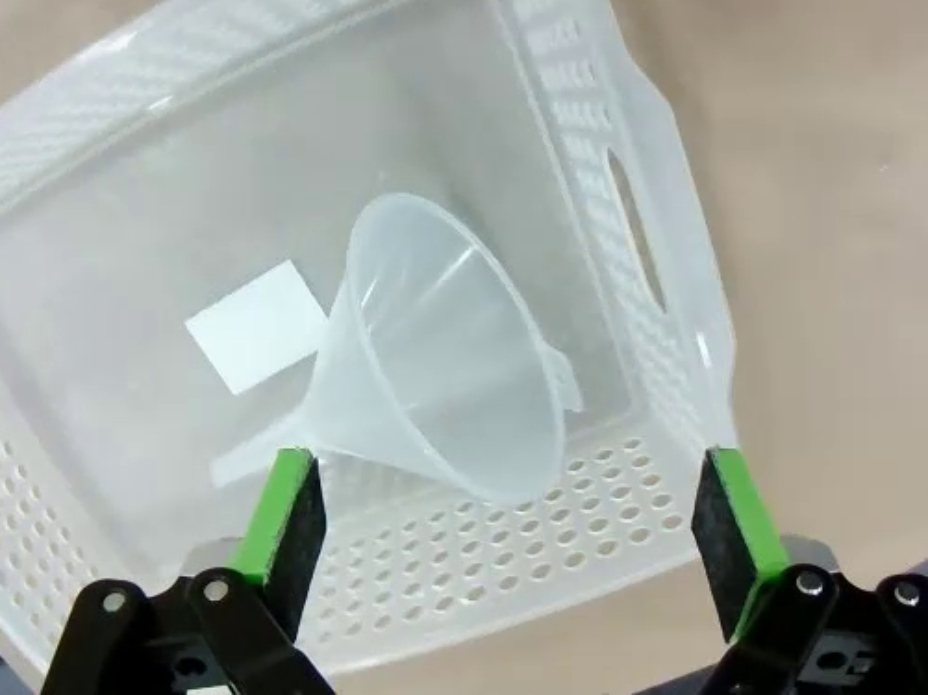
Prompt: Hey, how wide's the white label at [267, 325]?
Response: 3.5cm

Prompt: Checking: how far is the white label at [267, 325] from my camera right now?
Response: 24.8cm

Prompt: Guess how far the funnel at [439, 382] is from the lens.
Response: 26.1cm

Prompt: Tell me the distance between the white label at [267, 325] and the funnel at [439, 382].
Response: 7.1cm

